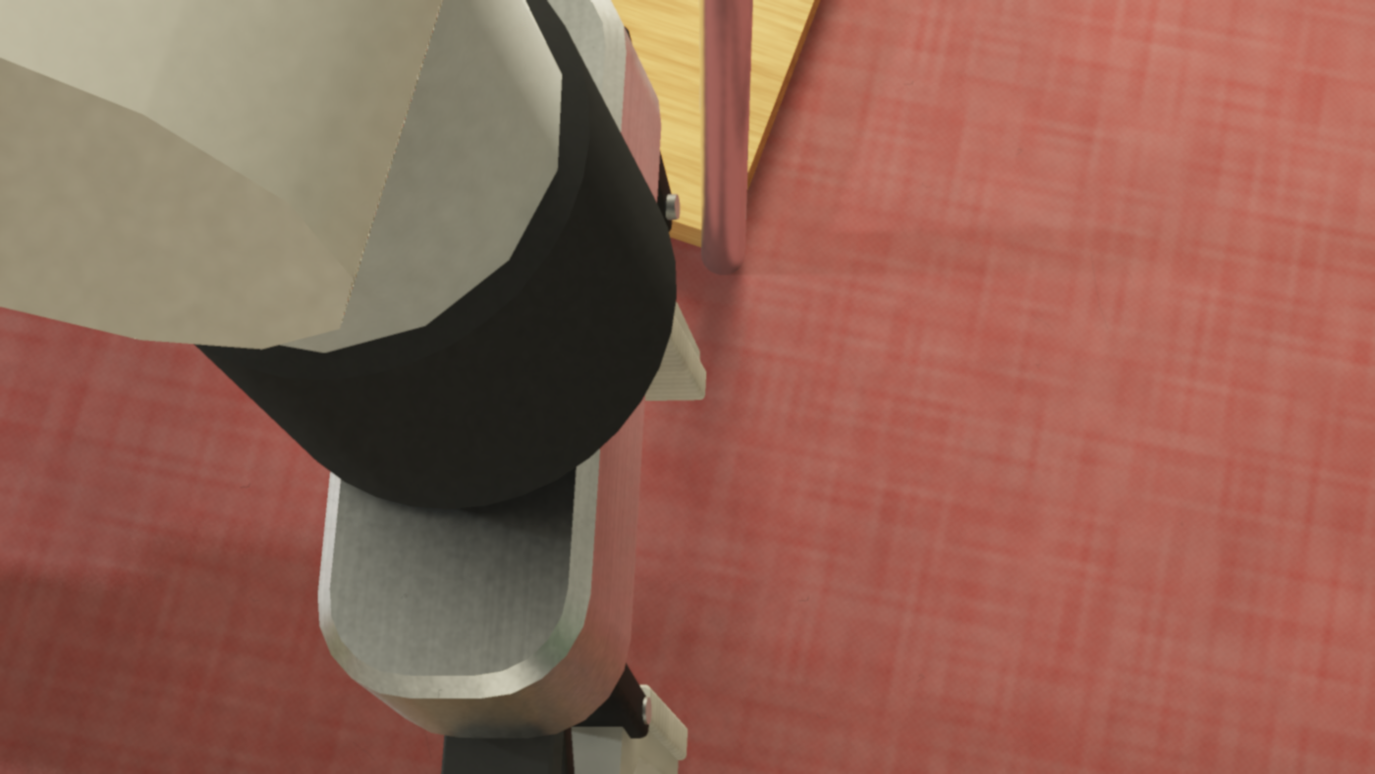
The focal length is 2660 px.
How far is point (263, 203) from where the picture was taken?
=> 8.9 inches
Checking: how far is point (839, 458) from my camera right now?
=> 34.7 inches
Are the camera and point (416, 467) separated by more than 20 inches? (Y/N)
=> N
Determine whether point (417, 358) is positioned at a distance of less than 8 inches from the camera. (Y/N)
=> N
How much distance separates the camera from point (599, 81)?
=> 14.9 inches
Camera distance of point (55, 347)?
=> 35.3 inches
